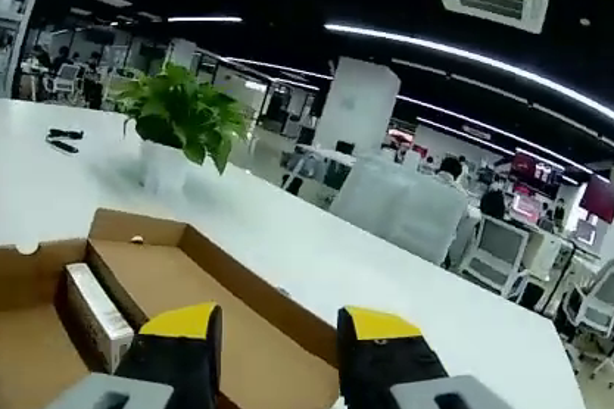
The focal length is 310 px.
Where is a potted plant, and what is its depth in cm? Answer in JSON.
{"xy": [187, 119], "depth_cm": 70.8}
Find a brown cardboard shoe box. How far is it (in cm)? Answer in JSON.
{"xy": [36, 353], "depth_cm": 20.0}
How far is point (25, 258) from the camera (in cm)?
24.2
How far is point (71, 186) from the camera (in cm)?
60.0
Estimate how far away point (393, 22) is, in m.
3.218
